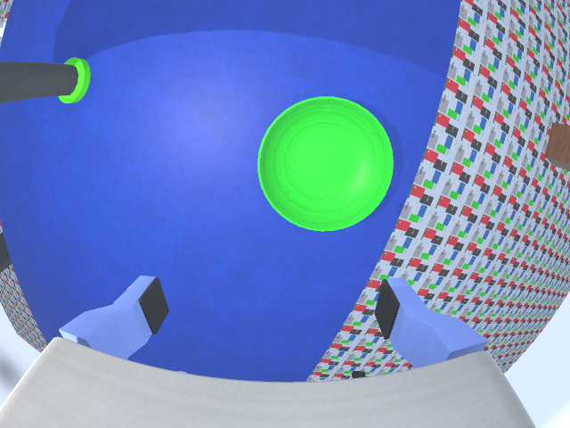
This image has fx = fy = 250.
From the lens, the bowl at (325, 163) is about 36.9 cm away.
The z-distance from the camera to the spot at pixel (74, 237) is 43.5 cm.
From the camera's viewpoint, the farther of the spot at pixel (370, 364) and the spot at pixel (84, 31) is the spot at pixel (370, 364).
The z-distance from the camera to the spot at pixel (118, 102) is 33.3 cm.
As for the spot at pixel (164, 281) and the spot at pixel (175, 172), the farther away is the spot at pixel (164, 281).
